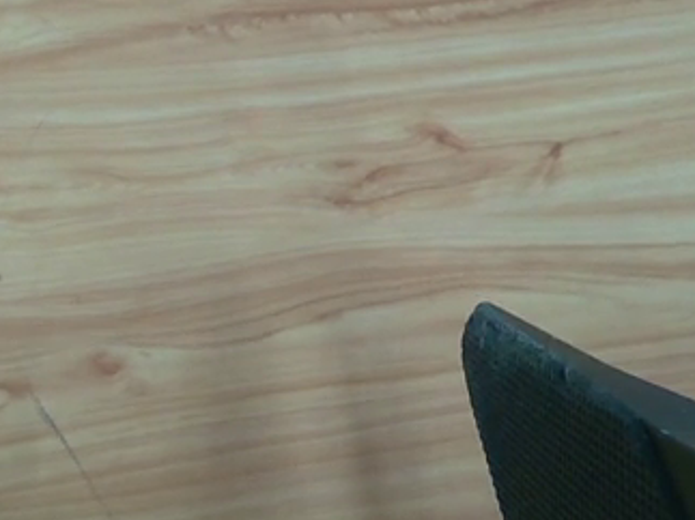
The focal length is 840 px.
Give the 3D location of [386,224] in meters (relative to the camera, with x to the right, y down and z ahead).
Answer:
(0.012, -0.012, 0.282)

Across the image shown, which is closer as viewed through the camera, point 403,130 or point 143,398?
point 143,398

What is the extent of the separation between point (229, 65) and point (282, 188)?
5.8 cm

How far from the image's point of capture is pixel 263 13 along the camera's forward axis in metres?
0.322

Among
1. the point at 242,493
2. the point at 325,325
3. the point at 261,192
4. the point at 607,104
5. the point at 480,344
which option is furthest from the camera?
the point at 607,104

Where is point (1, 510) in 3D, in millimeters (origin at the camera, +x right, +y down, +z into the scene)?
(-98, 71, 227)

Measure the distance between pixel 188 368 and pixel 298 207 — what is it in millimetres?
67

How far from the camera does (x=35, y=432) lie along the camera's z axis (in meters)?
0.238

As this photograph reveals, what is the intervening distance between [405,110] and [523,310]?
0.084 metres

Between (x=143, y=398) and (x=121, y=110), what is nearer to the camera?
(x=143, y=398)

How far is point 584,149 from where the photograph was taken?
303mm

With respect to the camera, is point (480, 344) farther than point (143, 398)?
No

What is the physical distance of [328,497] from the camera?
23.9cm

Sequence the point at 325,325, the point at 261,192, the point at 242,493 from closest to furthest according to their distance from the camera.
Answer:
the point at 242,493
the point at 325,325
the point at 261,192

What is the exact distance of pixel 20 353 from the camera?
0.249 metres

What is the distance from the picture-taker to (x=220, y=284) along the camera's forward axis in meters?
0.267

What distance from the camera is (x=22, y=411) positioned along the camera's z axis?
0.789ft

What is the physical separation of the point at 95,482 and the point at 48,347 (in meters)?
0.046

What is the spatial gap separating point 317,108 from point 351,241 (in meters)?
0.056

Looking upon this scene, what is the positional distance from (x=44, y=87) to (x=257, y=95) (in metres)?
0.080

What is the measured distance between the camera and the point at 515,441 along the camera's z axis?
13.5 centimetres

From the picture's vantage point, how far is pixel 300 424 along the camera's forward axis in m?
0.248

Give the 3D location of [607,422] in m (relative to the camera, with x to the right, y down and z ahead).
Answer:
(0.030, 0.019, 0.104)
